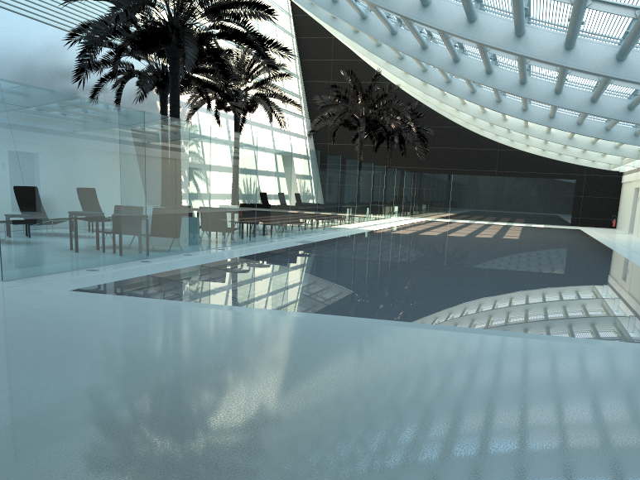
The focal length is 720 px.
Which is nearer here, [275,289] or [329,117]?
[275,289]

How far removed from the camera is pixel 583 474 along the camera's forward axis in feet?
12.3

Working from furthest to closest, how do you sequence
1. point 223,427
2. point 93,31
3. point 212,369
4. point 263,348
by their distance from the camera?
point 93,31 → point 263,348 → point 212,369 → point 223,427

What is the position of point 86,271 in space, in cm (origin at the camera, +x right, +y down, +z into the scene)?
(-368, 51, 1157)

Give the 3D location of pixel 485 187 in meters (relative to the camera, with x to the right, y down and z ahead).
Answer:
(9.80, -3.03, 43.72)

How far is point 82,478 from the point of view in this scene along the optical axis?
345 cm

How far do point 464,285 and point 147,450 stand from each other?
30.1 ft

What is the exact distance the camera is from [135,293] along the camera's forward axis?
32.3ft

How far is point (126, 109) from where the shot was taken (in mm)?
13075

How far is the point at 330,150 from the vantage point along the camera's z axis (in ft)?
156

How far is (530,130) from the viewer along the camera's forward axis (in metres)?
32.0

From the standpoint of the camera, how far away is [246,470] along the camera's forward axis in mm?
3636

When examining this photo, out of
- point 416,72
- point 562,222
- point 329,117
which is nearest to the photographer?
point 416,72

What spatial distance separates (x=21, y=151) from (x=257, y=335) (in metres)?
5.26

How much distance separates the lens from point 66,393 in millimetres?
4896

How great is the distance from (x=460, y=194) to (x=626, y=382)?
128ft

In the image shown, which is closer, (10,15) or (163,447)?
(163,447)

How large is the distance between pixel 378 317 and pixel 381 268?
582 centimetres

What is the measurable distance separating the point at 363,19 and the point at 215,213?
8.03 metres

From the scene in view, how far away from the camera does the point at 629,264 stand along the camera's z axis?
1844 cm

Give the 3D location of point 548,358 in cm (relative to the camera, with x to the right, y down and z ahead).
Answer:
(215, 110, 666)

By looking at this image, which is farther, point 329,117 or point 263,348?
point 329,117

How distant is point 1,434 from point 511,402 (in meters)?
3.40
